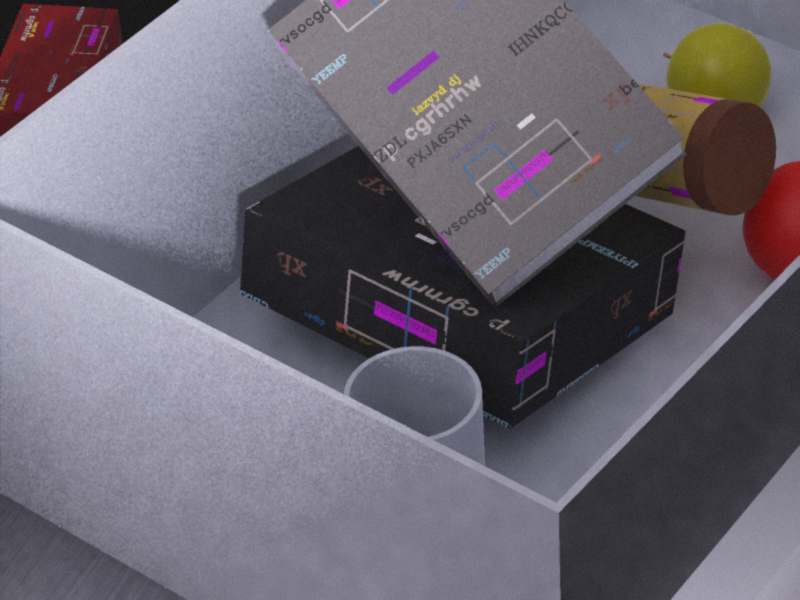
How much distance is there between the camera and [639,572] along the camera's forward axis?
145.1cm

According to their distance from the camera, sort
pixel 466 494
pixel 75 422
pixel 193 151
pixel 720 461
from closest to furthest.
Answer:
pixel 466 494 → pixel 720 461 → pixel 75 422 → pixel 193 151

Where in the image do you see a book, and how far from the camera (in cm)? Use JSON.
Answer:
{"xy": [485, 120], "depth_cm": 163.7}

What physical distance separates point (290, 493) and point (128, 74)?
0.923ft

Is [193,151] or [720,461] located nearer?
[720,461]

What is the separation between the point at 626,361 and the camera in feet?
5.687

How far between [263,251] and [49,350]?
19.8 cm

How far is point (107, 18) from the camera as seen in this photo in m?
1.736

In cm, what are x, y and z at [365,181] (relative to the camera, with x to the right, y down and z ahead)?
(-2.0, -7.0, 174.8)

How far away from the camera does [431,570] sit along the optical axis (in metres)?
1.443

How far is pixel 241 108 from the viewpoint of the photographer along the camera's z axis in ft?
5.692

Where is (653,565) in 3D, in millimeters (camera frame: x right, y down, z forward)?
(125, 131, 1462)

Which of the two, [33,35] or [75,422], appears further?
[33,35]

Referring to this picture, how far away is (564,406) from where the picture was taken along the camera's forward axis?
1.708 meters

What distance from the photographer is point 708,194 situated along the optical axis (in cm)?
170.3

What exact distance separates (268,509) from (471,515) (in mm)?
152

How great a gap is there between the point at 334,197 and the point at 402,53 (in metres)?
0.115

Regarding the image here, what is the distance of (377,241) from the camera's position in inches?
66.60
